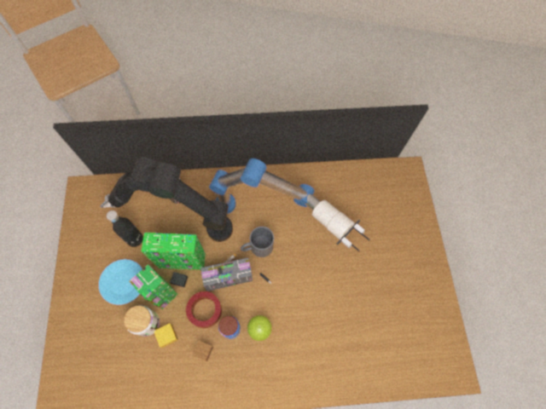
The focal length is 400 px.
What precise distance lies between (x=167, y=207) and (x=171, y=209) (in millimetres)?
15

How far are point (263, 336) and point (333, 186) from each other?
0.607 m

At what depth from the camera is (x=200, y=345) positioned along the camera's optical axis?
47.87 inches

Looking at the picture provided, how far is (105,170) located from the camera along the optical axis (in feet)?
5.666

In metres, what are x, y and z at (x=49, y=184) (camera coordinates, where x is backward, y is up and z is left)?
(-2.495, 0.127, 1.409)

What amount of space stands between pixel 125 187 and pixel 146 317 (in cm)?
39.3

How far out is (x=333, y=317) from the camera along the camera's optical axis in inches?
51.24

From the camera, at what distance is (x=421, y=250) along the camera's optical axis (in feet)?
4.586

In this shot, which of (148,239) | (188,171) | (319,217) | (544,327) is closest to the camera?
(148,239)

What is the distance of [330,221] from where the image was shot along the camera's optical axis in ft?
4.209

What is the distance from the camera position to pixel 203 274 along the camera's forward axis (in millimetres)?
1255

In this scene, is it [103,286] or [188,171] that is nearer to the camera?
[103,286]

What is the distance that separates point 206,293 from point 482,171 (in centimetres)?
213.1

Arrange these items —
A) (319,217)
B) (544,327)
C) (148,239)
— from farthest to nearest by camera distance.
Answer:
(544,327) > (319,217) > (148,239)

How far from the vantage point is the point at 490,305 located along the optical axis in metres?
2.262

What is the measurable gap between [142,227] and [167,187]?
420mm

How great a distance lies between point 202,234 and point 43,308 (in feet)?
4.542

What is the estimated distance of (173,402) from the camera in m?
1.195

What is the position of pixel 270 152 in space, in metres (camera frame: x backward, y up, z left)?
(-1.693, 0.221, 0.013)

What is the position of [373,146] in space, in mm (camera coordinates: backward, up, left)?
(-1714, 250, -435)

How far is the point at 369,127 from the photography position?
156.8 centimetres

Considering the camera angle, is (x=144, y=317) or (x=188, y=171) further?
(x=188, y=171)
